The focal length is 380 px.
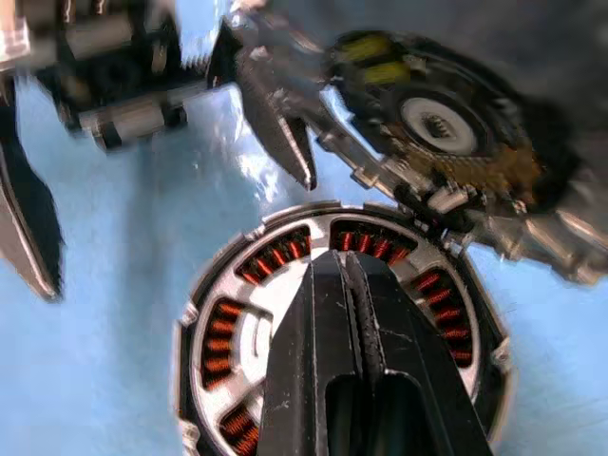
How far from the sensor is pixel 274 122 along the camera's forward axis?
0.115 meters

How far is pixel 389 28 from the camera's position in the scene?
0.210ft

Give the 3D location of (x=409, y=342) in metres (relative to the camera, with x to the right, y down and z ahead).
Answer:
(0.018, 0.019, 0.063)

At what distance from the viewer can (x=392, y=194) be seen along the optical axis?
113 mm

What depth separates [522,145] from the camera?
6.7cm

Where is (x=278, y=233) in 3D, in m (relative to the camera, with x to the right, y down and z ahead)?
(-0.007, 0.001, 0.121)

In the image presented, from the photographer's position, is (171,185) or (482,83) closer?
(482,83)

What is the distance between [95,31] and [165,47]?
0.93 inches

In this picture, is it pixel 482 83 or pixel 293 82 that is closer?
pixel 482 83

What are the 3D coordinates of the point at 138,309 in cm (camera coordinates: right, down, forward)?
(-6.9, 3.3, 15.8)

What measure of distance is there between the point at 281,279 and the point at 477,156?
6.6 cm

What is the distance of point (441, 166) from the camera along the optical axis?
91mm

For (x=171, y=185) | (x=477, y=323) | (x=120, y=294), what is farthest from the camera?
(x=171, y=185)

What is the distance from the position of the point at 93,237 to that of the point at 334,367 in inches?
6.71

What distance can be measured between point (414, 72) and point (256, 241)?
0.232 feet

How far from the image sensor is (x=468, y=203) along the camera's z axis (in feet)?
0.306

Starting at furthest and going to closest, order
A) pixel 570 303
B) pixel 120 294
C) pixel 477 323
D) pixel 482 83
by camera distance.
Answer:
pixel 120 294 > pixel 570 303 > pixel 477 323 > pixel 482 83

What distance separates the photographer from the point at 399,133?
9.1 centimetres

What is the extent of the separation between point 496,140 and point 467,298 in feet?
0.161

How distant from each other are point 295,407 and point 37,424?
0.439ft

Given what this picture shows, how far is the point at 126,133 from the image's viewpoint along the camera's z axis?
14.3 centimetres

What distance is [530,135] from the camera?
0.064 metres
